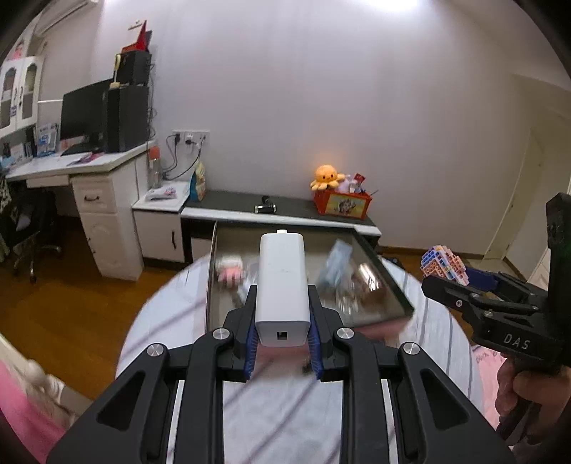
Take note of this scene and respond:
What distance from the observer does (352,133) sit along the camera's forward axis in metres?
1.28

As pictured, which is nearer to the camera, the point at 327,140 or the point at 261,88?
the point at 261,88

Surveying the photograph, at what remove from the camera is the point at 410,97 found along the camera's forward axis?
3.702 feet

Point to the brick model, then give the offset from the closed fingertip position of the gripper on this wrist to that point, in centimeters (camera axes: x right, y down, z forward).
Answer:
[444,264], offset (13.3, -1.1, 0.9)

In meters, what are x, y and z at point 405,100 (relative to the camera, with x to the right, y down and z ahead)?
(0.877, -0.943, 1.145)

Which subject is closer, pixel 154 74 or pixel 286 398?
pixel 286 398

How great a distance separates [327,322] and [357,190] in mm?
1443

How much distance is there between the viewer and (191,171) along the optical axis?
131.7cm

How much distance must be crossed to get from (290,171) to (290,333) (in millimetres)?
1385

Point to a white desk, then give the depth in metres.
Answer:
(103, 186), 0.774 metres

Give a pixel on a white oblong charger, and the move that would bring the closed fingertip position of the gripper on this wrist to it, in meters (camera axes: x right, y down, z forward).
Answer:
(282, 274), offset (0.001, -0.017, -0.030)

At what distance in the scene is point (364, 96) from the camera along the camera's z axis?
113.9 centimetres

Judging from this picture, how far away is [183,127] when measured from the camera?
1164mm

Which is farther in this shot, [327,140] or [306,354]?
[327,140]

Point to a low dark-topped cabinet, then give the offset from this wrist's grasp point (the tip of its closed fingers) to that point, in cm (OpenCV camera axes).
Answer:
[285, 208], offset (3.3, -19.3, 118.9)

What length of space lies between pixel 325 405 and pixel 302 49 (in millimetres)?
1521

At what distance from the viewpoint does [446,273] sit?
134mm

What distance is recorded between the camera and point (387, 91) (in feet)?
3.66

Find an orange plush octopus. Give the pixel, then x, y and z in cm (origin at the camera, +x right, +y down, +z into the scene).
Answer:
(326, 176), at (27.2, -35.0, 126.0)

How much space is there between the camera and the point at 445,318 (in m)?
0.32

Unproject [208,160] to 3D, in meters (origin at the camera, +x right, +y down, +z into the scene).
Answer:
(-0.462, -0.477, 1.303)

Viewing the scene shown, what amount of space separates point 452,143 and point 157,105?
88.45 inches
